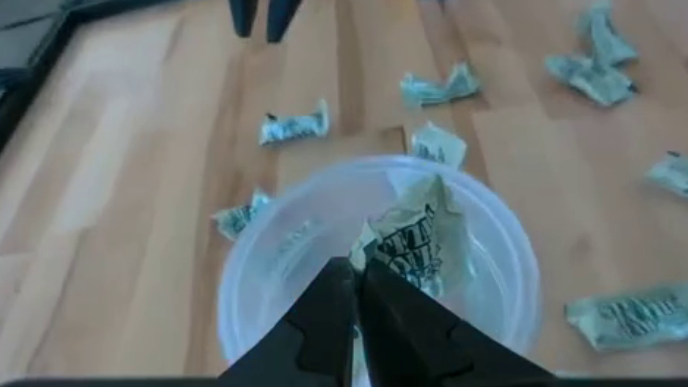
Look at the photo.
Query: Estimate the camera's range to the spot at column 354, row 148. Report lengths in mm.
Result: around 320 mm
Query: What's farther from the viewpoint: the spot at column 333, row 345 or the spot at column 304, row 115?
Result: the spot at column 304, row 115
Query: I need to know which is nearer the camera, the spot at column 530, row 126 or the spot at column 679, row 356.
Result: the spot at column 679, row 356
Query: How far is the spot at column 321, row 302 from where the picture was taken in mm?
Result: around 81 mm
Query: What's the range from the camera to the spot at column 675, row 6 in mm?
Result: around 341 mm
Query: What's the as-the-crow-flies distance from the spot at column 675, row 6 to the spot at column 679, row 356 in mm?
Result: around 257 mm
